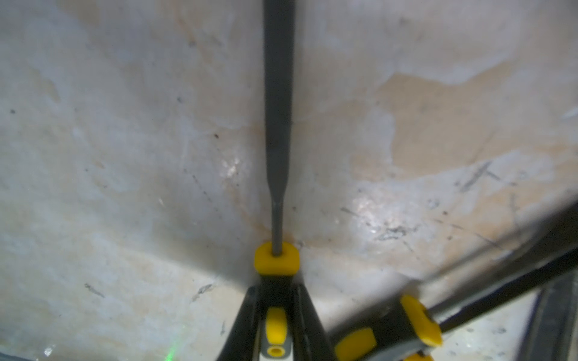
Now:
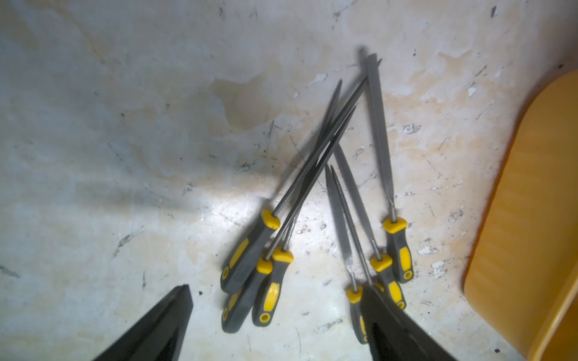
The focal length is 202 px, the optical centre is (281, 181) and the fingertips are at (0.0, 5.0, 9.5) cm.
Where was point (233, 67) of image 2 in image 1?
[442, 48]
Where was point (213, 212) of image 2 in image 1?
[324, 280]
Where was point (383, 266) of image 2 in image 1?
out of view
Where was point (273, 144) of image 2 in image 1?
[468, 204]
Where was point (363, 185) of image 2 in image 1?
out of view
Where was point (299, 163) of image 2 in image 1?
[507, 242]
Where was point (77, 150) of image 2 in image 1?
[154, 181]
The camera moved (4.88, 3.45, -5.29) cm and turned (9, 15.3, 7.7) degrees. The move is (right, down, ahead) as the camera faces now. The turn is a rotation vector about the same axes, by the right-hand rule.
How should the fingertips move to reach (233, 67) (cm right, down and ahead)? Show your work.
Same point in image 1: (442, 48)
Lens distortion: small
With the camera's turn undone = (442, 48) rotated by (-9, -15.3, -7.7) degrees = (347, 91)
Shift in x = 347 - 233 = 114 px
Pixels from centre = 347 - 281 = 66 px
Depth = (focal length * move right - pixels from centre * move ahead) / shift = (202 * 4.88 - 66 * (-5.29)) / 114 = (985.76 - (-349.14)) / 114 = 1334.9 / 114 = 11.7 cm
Right of the camera: about -2.8 cm
Down from the camera: about -6.1 cm
Offset = (right, down, depth) - fingertips = (-2.8, -6.1, 11.7) - (0.0, 5.0, 9.5) = (-2.8, -11.1, 2.2) cm
Is that point where the fingertips would close? no
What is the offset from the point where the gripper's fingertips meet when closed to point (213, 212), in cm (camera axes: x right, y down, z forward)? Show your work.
Same point in image 1: (324, 280)
Lens distortion: small
With the camera's turn undone = (324, 280) rotated by (-9, -15.3, -7.7) degrees = (287, 315)
Shift in y = 315 - 212 = 103 px
Pixels from centre = 315 - 181 = 134 px
Depth = (focal length * move down - pixels from centre * move ahead) / shift = (202 * 3.45 - 134 * (-5.29)) / 103 = (696.9 - (-708.86)) / 103 = 1405.76 / 103 = 13.6 cm
Right of the camera = (x - centre x) * depth / focal length = (213 - 281) * 13.6 / 202 = -4.6 cm
Down from the camera = (y - centre y) * depth / focal length = (212 - 181) * 13.6 / 202 = 2.1 cm
Offset = (right, down, depth) - fingertips = (-4.6, 2.1, 13.6) - (0.0, 5.0, 9.5) = (-4.6, -2.9, 4.1) cm
Is that point where the fingertips would close? no
